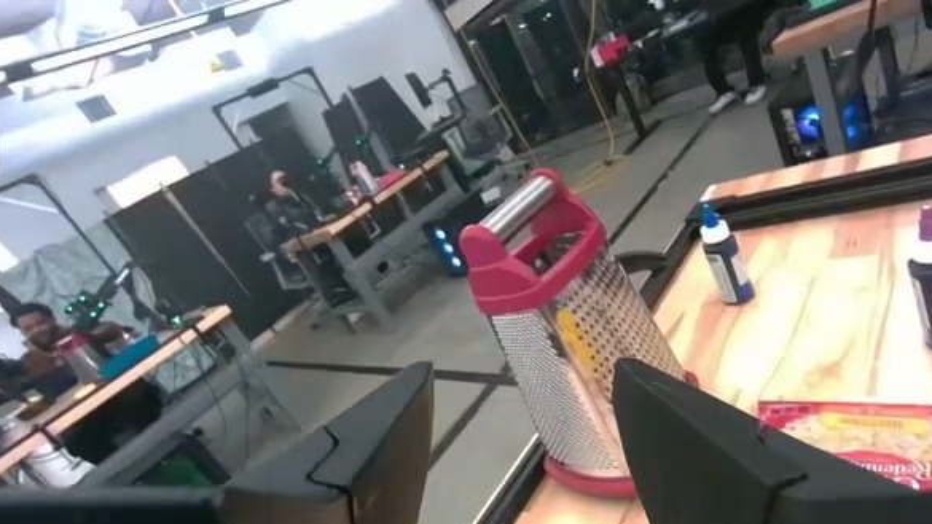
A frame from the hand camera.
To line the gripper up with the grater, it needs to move 4.1 centimeters right.
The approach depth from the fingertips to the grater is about 25.5 centimeters.
